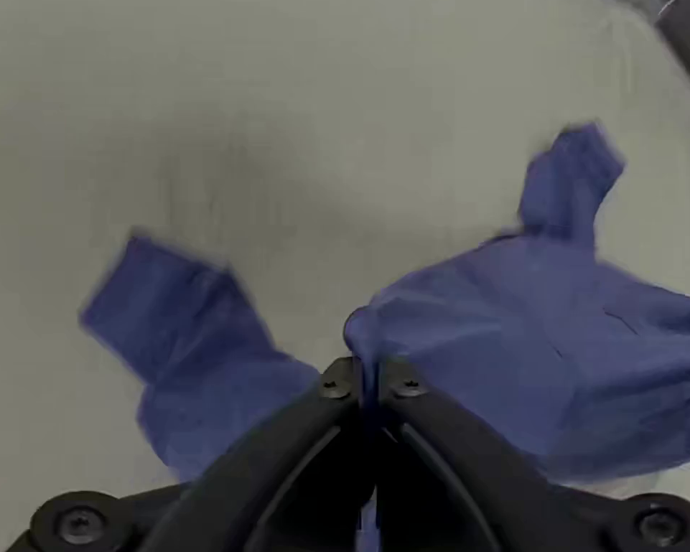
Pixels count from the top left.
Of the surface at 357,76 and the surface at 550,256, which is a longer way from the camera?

The surface at 357,76.

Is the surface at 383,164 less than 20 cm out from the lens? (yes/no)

No.

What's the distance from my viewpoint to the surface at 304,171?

About 33.0 cm.

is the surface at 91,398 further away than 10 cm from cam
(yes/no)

Yes.

